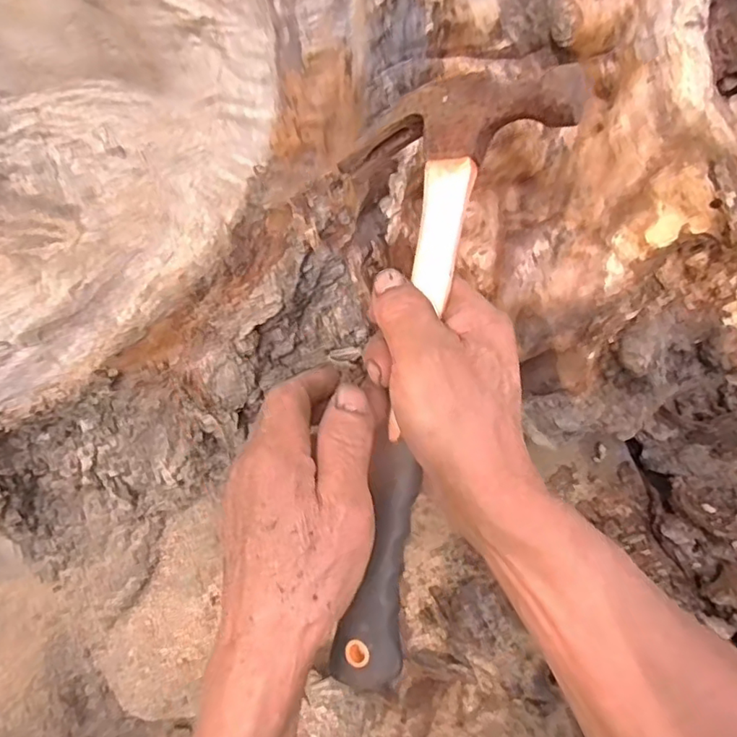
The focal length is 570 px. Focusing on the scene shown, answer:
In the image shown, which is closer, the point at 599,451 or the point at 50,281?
the point at 50,281

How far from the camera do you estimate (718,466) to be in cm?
82.5

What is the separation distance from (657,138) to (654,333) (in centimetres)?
19.3

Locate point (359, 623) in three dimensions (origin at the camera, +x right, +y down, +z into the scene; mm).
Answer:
(-5, 135, 303)

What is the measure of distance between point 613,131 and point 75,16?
0.39 m

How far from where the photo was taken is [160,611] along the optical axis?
1.668ft

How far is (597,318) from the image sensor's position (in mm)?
558

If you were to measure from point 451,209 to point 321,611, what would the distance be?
211 millimetres

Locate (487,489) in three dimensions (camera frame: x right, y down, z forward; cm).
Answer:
(5.5, 5.6, 26.7)

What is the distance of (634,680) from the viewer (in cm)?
26.2

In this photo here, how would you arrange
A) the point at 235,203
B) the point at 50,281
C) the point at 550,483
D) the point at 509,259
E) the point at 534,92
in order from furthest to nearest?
the point at 550,483 > the point at 509,259 > the point at 50,281 > the point at 235,203 > the point at 534,92

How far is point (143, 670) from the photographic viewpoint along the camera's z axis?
49.1 centimetres

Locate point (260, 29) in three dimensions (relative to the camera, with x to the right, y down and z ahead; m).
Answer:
(-0.052, -0.163, 0.276)

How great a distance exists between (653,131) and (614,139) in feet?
0.10

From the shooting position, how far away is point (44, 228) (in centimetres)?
40.2

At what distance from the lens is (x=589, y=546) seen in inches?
10.54

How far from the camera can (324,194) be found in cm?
33.9

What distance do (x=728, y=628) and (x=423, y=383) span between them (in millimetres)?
680

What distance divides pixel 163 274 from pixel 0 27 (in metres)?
0.17

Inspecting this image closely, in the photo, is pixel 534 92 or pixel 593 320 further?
pixel 593 320

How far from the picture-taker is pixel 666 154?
0.47 metres

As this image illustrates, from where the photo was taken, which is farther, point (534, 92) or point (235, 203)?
point (235, 203)

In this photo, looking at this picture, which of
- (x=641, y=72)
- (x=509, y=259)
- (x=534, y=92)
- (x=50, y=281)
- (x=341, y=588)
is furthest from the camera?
(x=509, y=259)
